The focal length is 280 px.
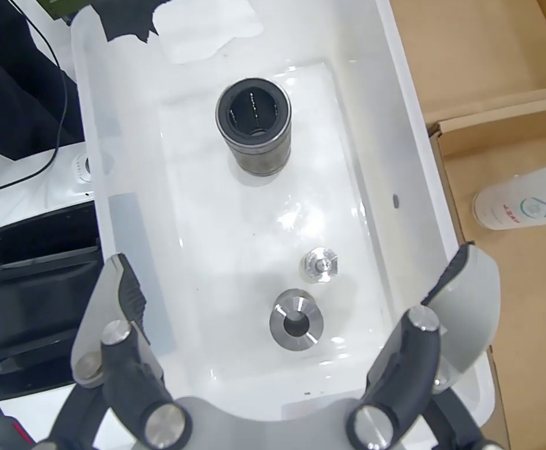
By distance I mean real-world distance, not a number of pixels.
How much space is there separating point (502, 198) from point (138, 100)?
32.0 cm

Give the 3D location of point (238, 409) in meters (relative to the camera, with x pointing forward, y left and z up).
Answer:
(0.237, 0.032, -0.163)

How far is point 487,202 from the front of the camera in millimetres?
216

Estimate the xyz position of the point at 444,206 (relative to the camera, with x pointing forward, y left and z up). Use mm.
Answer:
(146, -92, 10)

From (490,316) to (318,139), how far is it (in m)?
0.20

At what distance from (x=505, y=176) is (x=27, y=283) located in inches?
30.50

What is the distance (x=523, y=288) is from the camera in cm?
22.4

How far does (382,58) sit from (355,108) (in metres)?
0.07

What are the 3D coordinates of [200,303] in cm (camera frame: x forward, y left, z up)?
(24.8, 6.7, -7.0)

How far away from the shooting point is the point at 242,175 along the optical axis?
0.838 feet

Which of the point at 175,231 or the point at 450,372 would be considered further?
the point at 175,231

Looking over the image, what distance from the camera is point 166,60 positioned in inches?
8.72

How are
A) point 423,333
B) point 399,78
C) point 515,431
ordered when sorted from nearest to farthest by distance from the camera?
point 423,333 → point 399,78 → point 515,431

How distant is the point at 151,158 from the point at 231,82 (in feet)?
0.34

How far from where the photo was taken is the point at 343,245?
242mm

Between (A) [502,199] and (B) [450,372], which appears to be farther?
(A) [502,199]

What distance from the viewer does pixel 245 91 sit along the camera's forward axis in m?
0.19

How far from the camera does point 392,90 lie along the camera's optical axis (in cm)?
16.5

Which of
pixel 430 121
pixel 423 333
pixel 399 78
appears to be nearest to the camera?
pixel 423 333

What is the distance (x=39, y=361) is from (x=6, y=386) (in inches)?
2.92

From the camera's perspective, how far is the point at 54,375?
0.50m

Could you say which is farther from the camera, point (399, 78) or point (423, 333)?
point (399, 78)

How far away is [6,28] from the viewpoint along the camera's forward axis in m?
0.51
